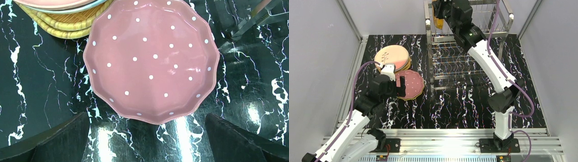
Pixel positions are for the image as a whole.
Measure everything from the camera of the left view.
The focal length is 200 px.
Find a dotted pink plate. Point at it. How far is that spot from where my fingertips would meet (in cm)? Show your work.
Where the fingertips would meet: at (149, 119), depth ≈ 14.9 cm
Dotted pink plate: at (152, 55), depth ≈ 30.1 cm
Forward = object depth − fingertip depth = 30.1 − 14.9 = 15.2 cm
Right of the fingertips ≈ 0.3 cm
Down from the fingertips ≈ -7.6 cm
Distance = √(forward² + right² + down²) = √(15.2² + 0.3² + (-7.6)²) = 17.0 cm
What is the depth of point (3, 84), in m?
0.312
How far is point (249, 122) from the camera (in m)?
0.324
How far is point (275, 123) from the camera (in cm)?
32.5
